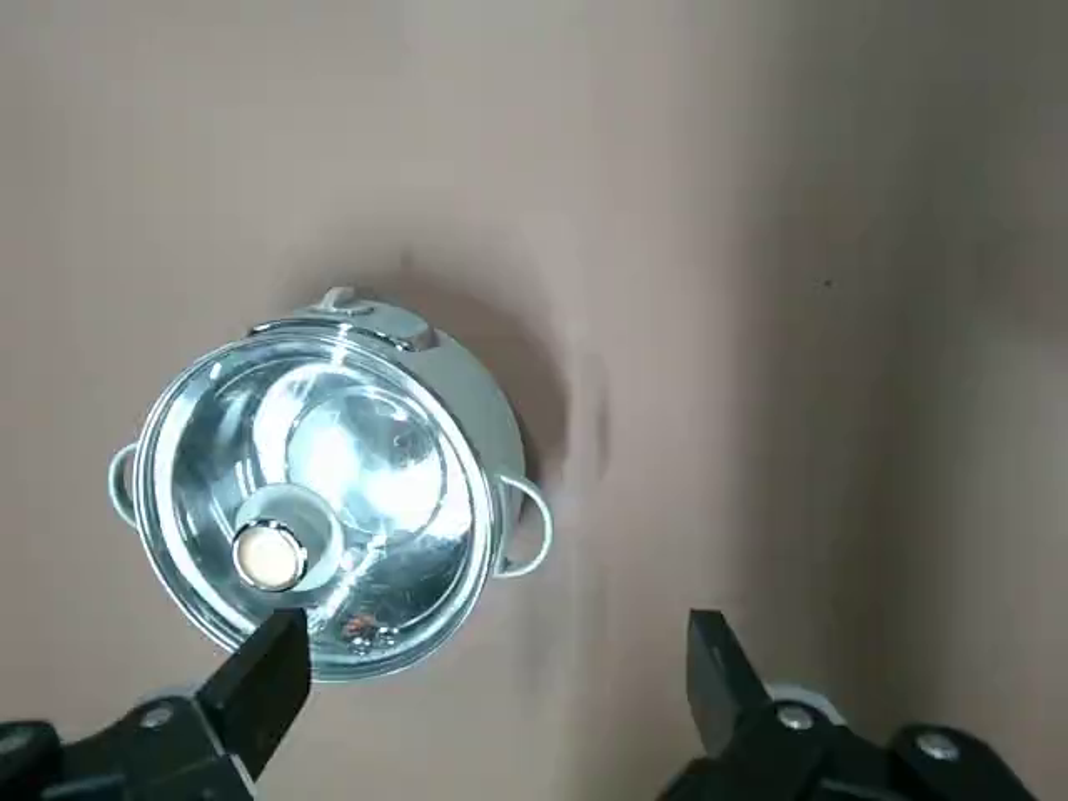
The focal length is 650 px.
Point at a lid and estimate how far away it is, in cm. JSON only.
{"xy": [327, 533], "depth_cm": 39.0}
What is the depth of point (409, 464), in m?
0.521
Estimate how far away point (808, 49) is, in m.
0.447
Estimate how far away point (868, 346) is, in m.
0.485
